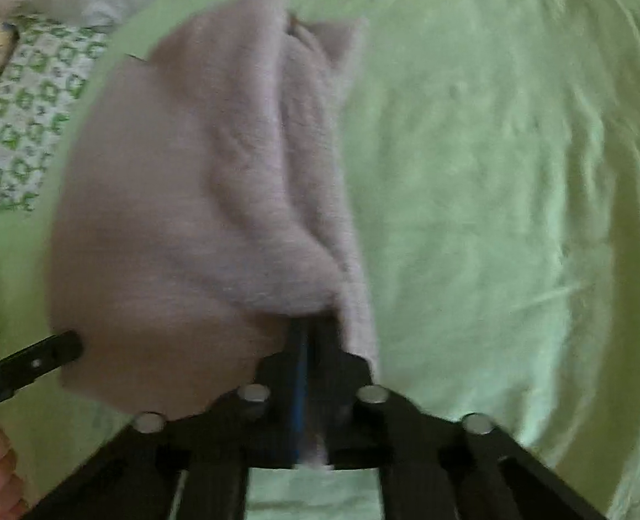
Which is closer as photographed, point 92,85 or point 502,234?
point 502,234

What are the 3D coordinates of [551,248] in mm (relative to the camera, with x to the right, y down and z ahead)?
(96, -3, 118)

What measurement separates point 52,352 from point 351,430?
0.603 feet

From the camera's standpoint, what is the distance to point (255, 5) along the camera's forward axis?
14.7 centimetres

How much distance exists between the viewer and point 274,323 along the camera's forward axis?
0.13 meters

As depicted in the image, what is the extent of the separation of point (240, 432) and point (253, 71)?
141 mm

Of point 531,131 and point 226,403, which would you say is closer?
point 226,403

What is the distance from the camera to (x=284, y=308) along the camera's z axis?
0.13m

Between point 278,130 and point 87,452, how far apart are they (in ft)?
0.90

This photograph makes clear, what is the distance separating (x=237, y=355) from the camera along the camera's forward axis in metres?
0.14

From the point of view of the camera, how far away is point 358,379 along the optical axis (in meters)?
0.09

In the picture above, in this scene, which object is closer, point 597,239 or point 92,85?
point 597,239

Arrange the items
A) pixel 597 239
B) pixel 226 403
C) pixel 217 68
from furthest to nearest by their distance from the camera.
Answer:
pixel 217 68 > pixel 597 239 > pixel 226 403

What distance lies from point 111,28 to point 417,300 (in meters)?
0.59

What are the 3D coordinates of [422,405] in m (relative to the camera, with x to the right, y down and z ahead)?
(0.041, 0.058, 0.123)

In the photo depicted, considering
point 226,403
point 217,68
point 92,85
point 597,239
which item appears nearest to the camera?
point 226,403

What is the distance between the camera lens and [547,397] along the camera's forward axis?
4.07 inches

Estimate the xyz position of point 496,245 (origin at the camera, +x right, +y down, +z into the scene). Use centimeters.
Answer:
(7.3, -0.5, 12.8)

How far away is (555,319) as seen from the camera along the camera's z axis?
11.1 cm

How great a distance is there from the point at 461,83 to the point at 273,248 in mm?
132

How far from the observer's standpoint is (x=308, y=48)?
149 millimetres

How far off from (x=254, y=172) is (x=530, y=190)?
0.390 ft

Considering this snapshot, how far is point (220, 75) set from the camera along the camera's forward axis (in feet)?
0.47
